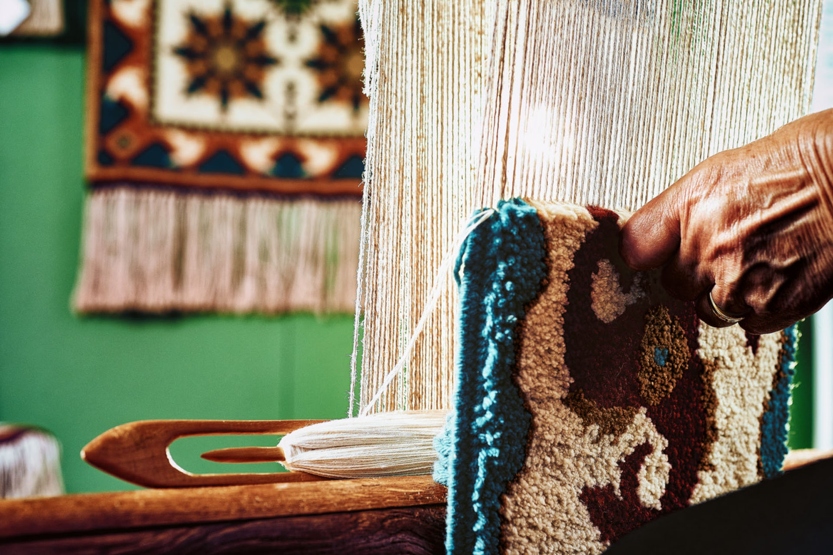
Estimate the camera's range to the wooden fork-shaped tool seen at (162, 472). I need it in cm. Approximately 34.2 centimeters.
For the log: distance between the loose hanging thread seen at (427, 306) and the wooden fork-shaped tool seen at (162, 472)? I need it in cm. Approximately 17.5 centimeters.
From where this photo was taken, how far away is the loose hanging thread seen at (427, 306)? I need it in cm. Approximately 38.0 centimeters.
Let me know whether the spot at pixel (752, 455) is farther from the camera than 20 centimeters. Yes.
